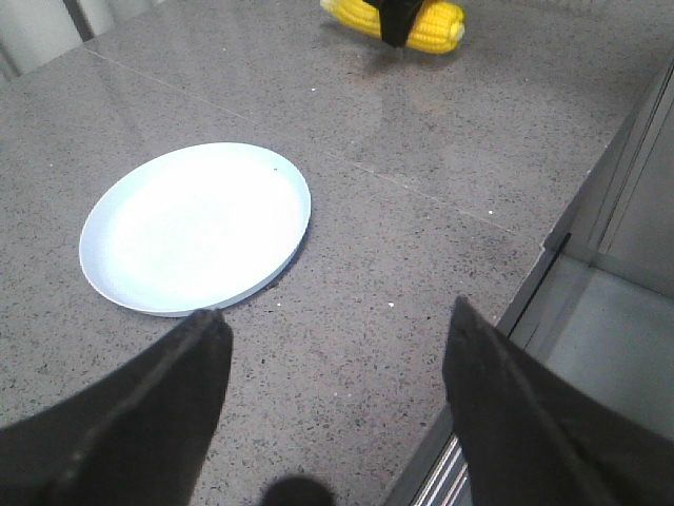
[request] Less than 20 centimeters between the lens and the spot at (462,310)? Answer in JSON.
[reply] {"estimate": true}
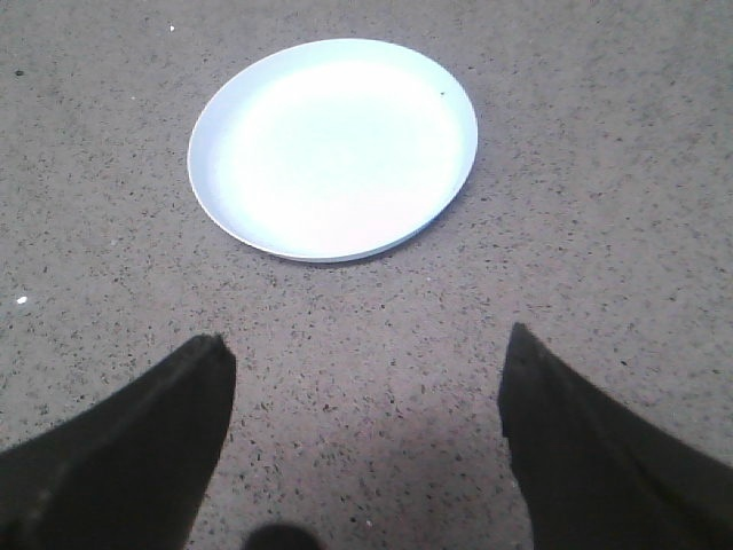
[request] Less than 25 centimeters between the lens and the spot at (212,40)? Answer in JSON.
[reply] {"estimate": false}
